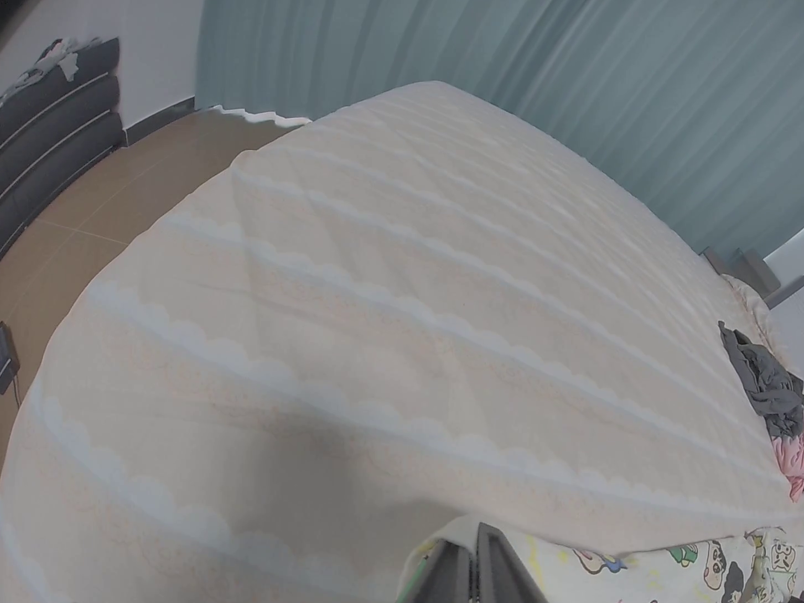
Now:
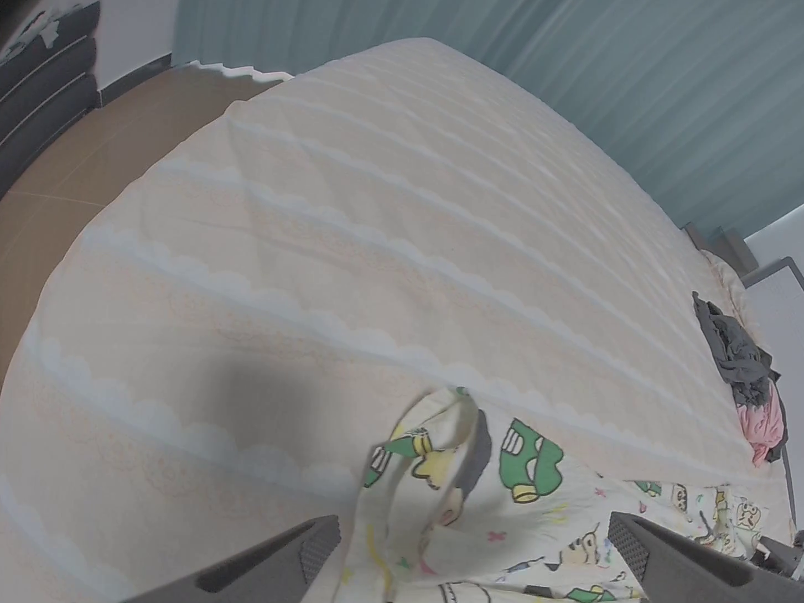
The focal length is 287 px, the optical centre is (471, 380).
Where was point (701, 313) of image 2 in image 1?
[729, 344]
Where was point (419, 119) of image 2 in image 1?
[429, 165]
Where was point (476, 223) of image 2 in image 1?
[489, 273]
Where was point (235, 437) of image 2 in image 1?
[230, 520]
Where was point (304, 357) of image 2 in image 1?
[301, 435]
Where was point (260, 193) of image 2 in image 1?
[262, 251]
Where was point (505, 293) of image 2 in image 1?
[522, 349]
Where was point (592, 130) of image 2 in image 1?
[604, 163]
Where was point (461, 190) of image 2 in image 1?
[473, 237]
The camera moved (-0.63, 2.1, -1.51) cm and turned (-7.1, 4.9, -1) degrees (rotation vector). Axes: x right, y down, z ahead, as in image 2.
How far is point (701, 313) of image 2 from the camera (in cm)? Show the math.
Match in image 1: (729, 344)
Lens distortion: too large to triangulate
Depth ≈ 55.8 cm
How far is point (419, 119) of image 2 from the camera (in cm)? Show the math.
Match in image 1: (429, 165)
Lens distortion: too large to triangulate
Depth ≈ 26.9 cm
